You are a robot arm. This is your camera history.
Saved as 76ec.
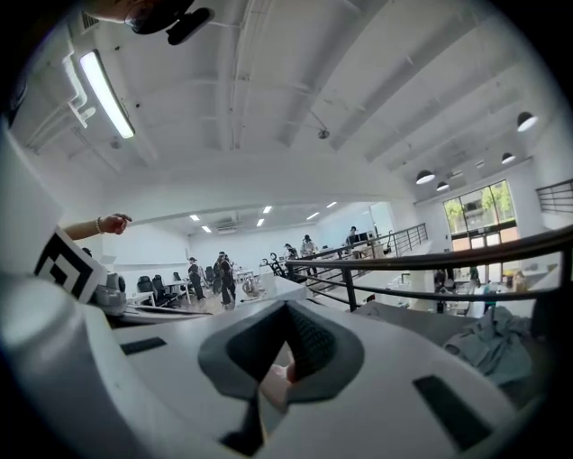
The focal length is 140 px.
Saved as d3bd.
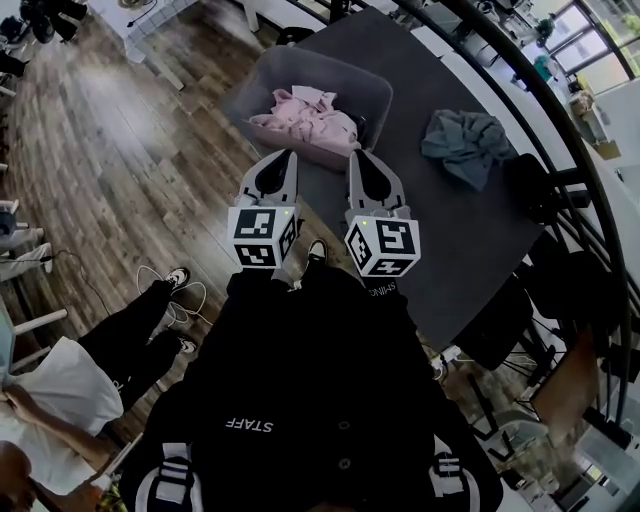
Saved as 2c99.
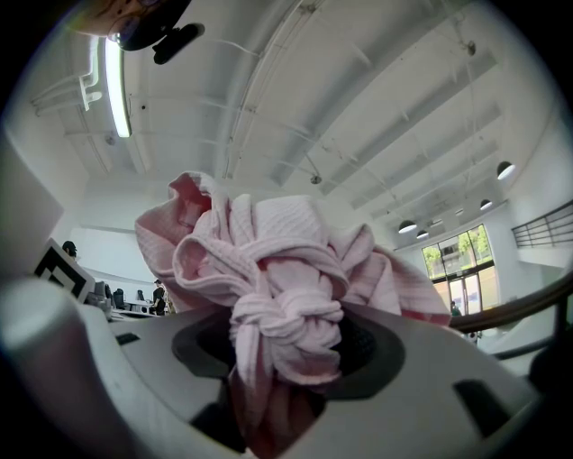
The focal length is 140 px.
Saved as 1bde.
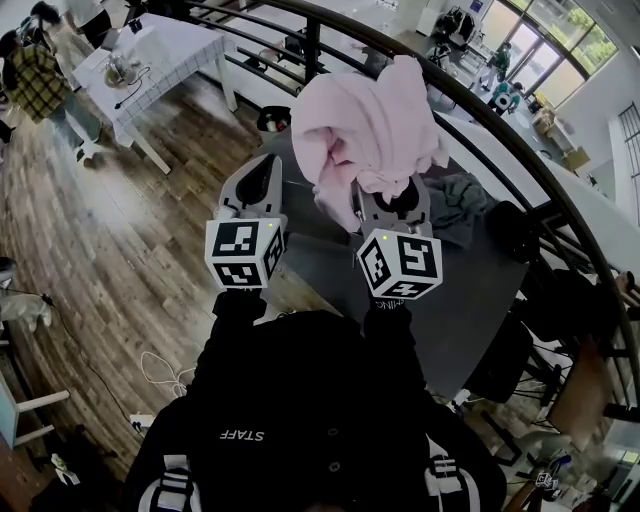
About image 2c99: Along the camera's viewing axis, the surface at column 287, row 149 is 8ft out.
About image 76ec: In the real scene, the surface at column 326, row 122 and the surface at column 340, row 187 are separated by 5ft, point to point.
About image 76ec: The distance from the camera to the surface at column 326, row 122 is 8ft.
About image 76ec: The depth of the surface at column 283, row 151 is 9ft.
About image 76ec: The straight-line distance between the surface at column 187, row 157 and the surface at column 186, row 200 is 3ft.
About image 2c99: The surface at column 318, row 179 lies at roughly 7ft from the camera.
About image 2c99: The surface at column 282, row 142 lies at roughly 7ft from the camera.
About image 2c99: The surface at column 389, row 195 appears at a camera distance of 13ft.
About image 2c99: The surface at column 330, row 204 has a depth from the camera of 13ft.
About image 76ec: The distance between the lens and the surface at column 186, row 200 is 7ft.
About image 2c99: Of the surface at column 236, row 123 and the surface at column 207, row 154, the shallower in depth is the surface at column 236, row 123.
